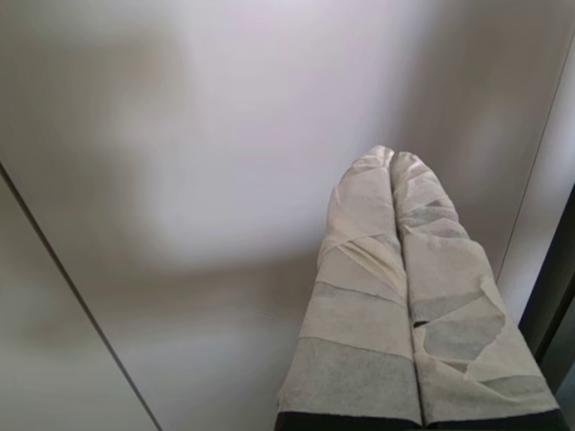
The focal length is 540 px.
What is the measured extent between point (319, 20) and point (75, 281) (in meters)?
0.293

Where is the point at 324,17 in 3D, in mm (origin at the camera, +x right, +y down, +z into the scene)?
(24, -135, 367)

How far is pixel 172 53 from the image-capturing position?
356mm

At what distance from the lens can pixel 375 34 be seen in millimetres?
386

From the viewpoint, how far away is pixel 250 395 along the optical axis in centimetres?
69.7

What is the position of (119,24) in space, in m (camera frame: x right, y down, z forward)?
(-0.101, -0.115, 0.335)

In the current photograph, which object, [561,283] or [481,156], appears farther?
[561,283]

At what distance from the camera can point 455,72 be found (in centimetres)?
43.1

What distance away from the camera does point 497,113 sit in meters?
0.478

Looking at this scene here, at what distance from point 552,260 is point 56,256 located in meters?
0.616

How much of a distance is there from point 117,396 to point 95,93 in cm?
37.4

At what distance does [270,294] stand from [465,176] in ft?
0.752

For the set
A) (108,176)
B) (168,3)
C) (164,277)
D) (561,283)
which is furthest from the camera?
(561,283)

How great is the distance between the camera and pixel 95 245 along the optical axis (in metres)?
0.454

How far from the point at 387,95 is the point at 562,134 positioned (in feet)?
0.727

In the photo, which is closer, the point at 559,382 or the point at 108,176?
the point at 108,176

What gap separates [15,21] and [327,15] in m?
0.187

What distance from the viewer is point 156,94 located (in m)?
0.374

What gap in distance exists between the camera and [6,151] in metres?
0.374

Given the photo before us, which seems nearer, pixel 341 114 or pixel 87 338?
pixel 341 114

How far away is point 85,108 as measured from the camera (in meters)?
0.368

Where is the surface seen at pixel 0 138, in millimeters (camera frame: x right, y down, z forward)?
(-184, -50, 367)

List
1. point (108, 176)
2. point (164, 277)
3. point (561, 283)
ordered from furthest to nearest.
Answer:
point (561, 283) > point (164, 277) > point (108, 176)
